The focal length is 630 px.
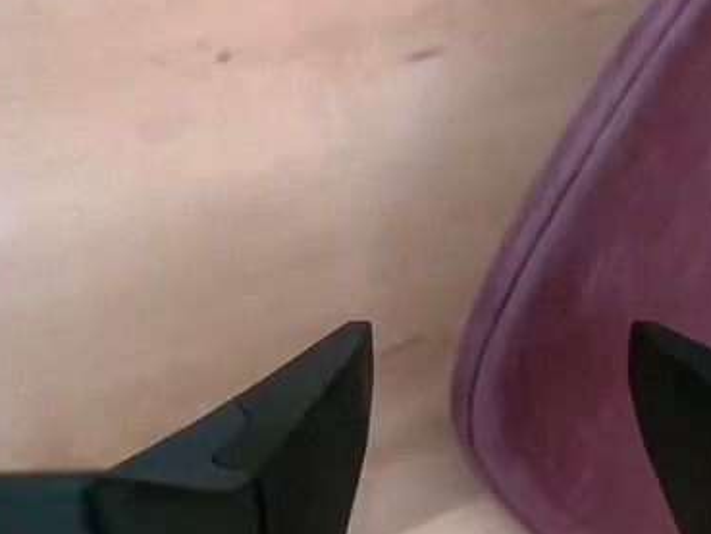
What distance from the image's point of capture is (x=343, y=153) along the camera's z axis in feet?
0.413

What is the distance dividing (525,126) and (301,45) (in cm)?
5.0

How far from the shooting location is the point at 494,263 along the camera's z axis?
129mm

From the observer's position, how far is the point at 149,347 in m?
0.119

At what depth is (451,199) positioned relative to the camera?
0.426ft

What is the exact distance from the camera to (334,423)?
3.30 inches

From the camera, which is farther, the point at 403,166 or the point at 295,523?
the point at 403,166

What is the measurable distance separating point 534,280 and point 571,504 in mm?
48

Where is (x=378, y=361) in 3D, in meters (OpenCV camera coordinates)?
(0.005, 0.019, 0.126)

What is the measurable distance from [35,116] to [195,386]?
0.055m

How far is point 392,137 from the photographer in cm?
12.8

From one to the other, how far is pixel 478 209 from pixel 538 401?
4.2 centimetres

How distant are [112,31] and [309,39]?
3.5 cm

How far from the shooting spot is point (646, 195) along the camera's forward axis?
12.6 cm

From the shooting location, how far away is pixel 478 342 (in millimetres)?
124

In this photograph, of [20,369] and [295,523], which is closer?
[295,523]

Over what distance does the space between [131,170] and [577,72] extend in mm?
96

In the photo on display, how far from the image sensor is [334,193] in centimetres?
12.6

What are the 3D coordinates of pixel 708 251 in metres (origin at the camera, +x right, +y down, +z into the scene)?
(0.080, -0.003, 0.131)

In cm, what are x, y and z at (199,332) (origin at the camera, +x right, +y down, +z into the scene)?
(-2.8, 1.2, 12.1)

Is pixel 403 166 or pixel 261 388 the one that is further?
pixel 403 166
